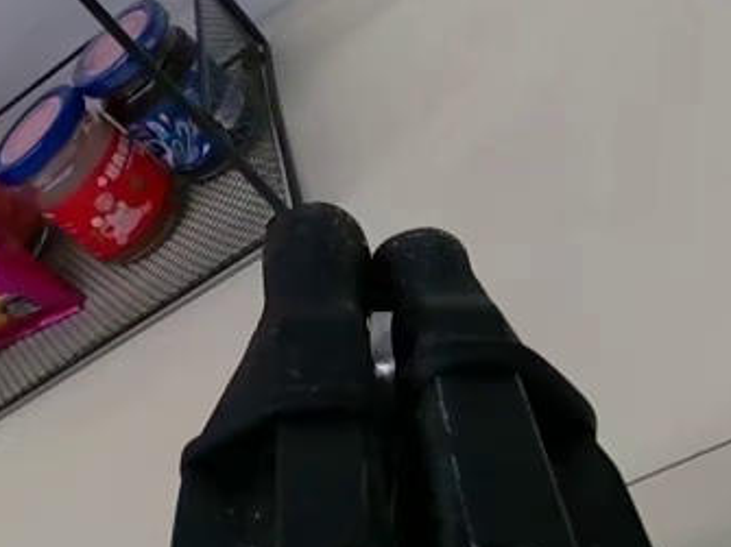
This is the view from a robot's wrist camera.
Query: the depth at the spot at pixel x=369, y=415, in inches? Leave out the unit.
Result: 2.6
Query: depth of the spot at pixel x=481, y=336
I need it in inches. Leave out the unit.
Result: 3.0
Query: Who is nearer to the camera, the spot at pixel x=306, y=404 or the spot at pixel x=655, y=260?
Result: spot at pixel x=306, y=404
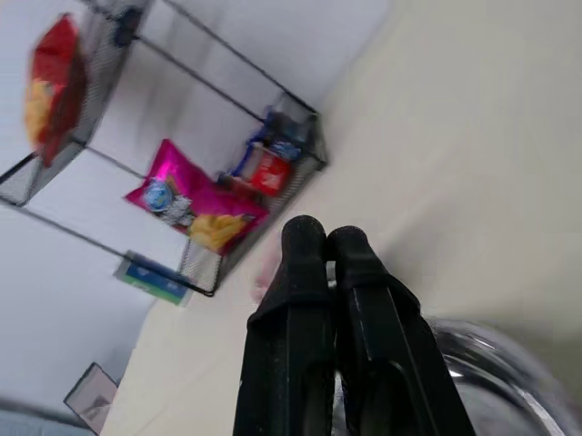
Query: the depth at the spot at pixel x=474, y=334, in inches? Leave out the unit.
Result: 6.1
Query: depth of the spot at pixel x=154, y=97
I need it in inches. Leave out the unit.
Result: 25.0
Query: Who is nearer to the camera, the spot at pixel x=319, y=271 or the spot at pixel x=184, y=104?
Result: spot at pixel x=319, y=271
